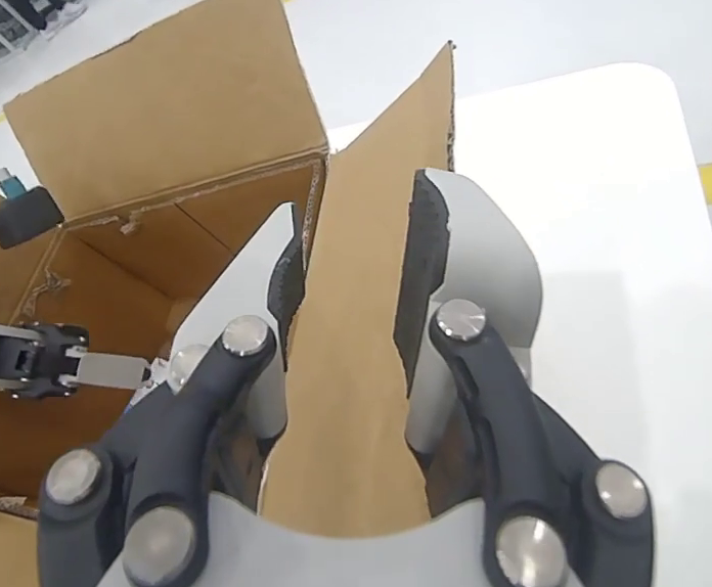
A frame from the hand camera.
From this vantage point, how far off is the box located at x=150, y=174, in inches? around 15.5 in
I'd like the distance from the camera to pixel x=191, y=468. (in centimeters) around 7.0 cm
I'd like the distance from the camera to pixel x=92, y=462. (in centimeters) around 7.4 cm
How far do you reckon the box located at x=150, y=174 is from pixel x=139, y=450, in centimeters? around 36.7 cm
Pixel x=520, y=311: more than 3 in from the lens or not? yes
